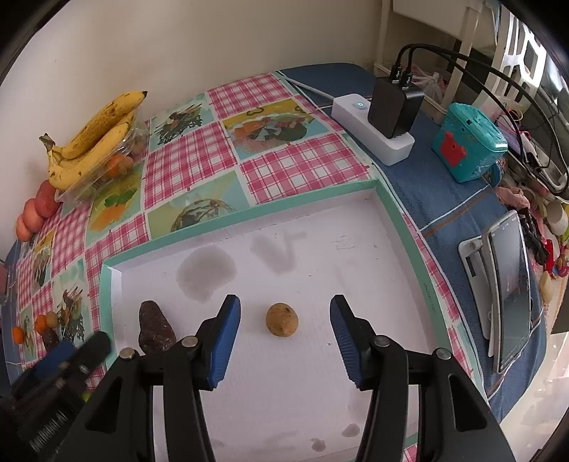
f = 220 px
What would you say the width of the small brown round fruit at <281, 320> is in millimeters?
I'd estimate 24 mm.
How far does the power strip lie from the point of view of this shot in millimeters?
Depth: 229 mm.
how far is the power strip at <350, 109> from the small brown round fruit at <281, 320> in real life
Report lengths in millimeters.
About 253 mm, straight-line.
